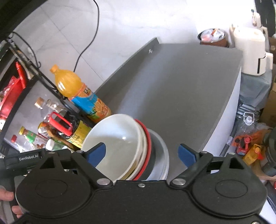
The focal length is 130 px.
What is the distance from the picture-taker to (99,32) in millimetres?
497

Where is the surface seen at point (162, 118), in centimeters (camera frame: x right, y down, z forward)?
(5.8, 1.6, 35.6)

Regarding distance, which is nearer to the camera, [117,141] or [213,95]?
[117,141]

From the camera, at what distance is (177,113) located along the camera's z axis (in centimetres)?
34.2

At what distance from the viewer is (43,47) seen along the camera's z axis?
36.1cm

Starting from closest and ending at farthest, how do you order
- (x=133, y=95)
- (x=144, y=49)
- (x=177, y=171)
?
(x=177, y=171) < (x=133, y=95) < (x=144, y=49)

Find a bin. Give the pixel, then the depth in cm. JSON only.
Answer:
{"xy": [212, 37], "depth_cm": 70.9}

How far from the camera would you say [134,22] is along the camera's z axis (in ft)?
1.897

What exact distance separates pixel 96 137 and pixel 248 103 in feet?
3.026

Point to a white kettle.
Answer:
[250,51]

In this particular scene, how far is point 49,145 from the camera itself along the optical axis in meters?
0.348

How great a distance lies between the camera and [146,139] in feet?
0.677

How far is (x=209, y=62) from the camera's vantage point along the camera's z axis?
40.2cm

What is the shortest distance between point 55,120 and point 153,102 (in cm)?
32.6

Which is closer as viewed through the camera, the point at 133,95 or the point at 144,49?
the point at 133,95

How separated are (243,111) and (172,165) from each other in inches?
31.72

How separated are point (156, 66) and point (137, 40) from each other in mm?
231

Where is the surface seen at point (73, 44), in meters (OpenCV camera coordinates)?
(-0.304, -0.304, 0.447)

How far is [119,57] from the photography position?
615 millimetres
